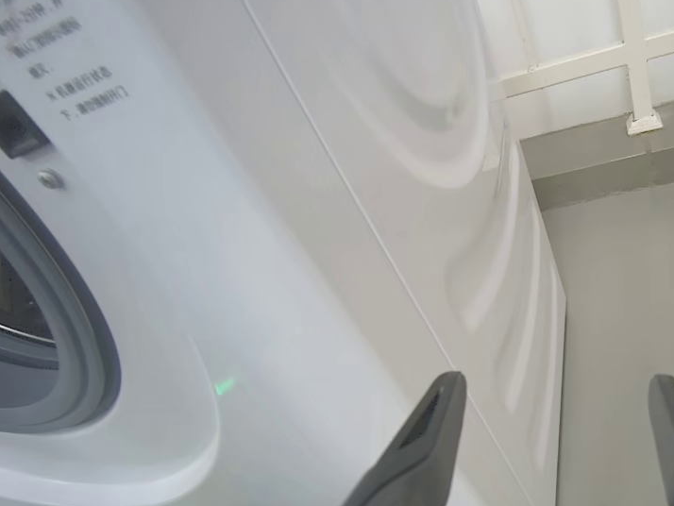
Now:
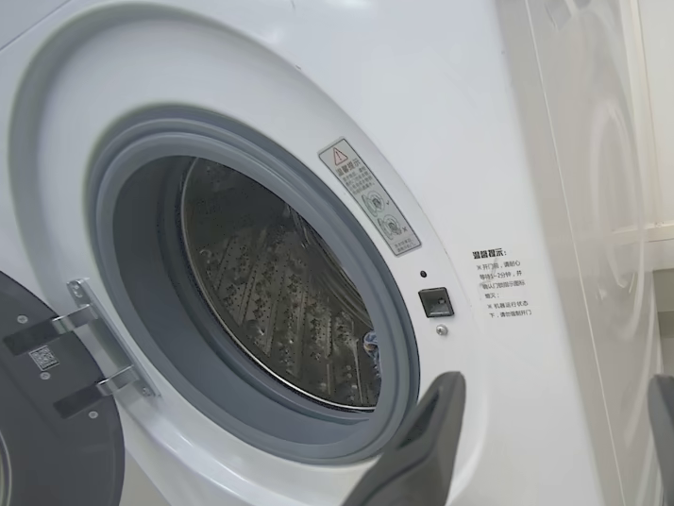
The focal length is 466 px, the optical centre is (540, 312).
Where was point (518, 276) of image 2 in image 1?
[59, 9]
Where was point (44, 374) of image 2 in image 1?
out of view
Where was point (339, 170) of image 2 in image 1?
out of view
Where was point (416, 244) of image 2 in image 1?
out of view
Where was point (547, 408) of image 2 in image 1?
[257, 282]
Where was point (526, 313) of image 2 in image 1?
[118, 96]
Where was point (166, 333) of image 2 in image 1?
out of view
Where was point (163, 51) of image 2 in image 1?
out of view
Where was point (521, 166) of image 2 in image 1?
out of view
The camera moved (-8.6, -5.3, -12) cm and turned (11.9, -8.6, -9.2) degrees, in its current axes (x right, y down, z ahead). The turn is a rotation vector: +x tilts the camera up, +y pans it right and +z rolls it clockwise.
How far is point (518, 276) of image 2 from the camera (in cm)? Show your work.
Match in image 1: (59, 9)
Lens distortion: too large to triangulate
Depth ≈ 27.3 cm
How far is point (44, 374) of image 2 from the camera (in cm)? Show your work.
Match in image 1: out of view, so can't triangulate
Depth ≈ 40.2 cm
